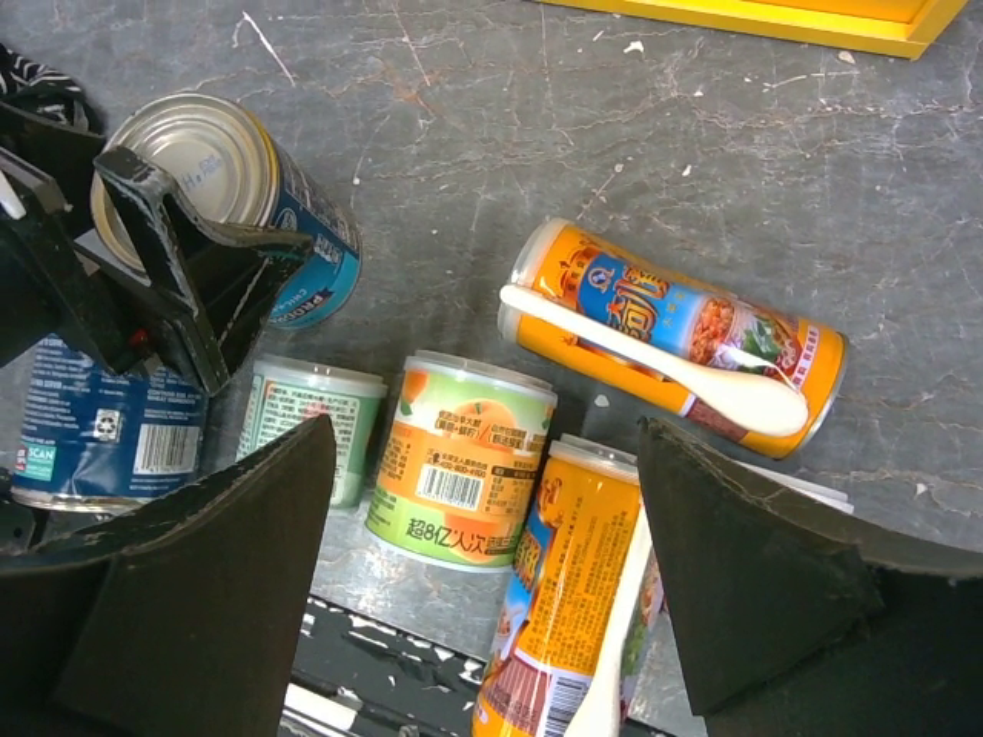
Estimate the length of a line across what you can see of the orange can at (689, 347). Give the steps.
True span: about 14.2 cm
Opposite edges: (512, 276), (829, 404)
Span in the image = sqrt((829 - 512)^2 + (404 - 276)^2) = 342 px
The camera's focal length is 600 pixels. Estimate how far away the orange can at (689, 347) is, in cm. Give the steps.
Depth = focal length * true span / span in the image = 600 * 14.2 / 342 = 24.9 cm
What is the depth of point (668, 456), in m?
0.12
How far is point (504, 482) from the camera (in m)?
0.26
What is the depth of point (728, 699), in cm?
9.4
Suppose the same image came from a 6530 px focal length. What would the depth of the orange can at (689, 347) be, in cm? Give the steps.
Depth = focal length * true span / span in the image = 6530 * 14.2 / 342 = 271.1 cm
